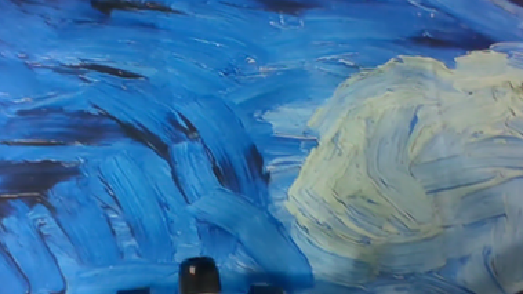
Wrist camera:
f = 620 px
Question: distance camera the pale swirl seen at (442, 180)
In centimetres, please. Digits only.
Answer: 44.4

Question: Distance of the point at (309, 234) from the lens (centimetres)? Digits only.
Answer: 43.3

Question: Measure the point at (153, 222) to the pale swirl seen at (442, 180), straight line. In centimetres, please. Digits only.
Answer: 20.1

